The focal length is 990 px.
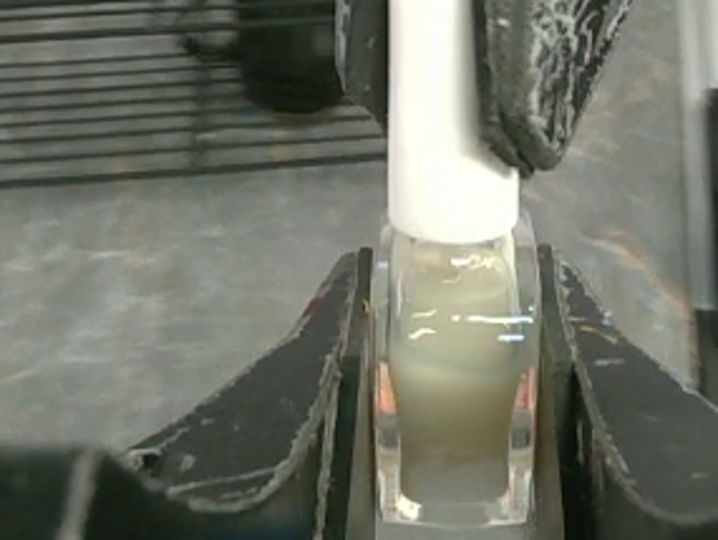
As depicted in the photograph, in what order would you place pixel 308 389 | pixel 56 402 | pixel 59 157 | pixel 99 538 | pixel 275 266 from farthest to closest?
pixel 59 157 → pixel 275 266 → pixel 56 402 → pixel 308 389 → pixel 99 538

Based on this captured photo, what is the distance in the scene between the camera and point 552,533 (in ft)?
0.374

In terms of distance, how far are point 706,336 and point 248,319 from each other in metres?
0.273

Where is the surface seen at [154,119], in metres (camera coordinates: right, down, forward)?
(-0.136, -0.102, 0.677)

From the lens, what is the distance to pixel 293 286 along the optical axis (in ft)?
2.005

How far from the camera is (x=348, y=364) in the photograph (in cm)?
11.2

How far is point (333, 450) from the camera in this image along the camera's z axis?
0.317 ft

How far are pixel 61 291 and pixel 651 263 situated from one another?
1.178 feet

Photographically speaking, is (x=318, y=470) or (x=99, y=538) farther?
(x=318, y=470)

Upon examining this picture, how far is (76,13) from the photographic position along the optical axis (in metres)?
0.709

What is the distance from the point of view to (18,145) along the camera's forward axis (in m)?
0.669

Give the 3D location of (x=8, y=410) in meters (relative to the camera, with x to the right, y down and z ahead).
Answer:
(-0.190, 0.075, 0.579)

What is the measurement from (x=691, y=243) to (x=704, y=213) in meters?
0.024

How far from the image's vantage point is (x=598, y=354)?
11.2 centimetres

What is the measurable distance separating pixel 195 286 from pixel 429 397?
506mm

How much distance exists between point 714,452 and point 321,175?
1.887 ft

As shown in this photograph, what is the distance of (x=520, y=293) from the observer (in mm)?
120

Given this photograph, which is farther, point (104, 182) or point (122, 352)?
point (104, 182)

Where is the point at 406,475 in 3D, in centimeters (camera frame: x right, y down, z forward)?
(0.6, 2.5, 12.6)

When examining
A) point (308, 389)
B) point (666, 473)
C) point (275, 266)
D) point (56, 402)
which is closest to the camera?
point (666, 473)

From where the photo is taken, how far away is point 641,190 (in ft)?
2.096

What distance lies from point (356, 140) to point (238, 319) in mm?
147

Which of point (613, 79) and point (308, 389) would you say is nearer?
point (308, 389)
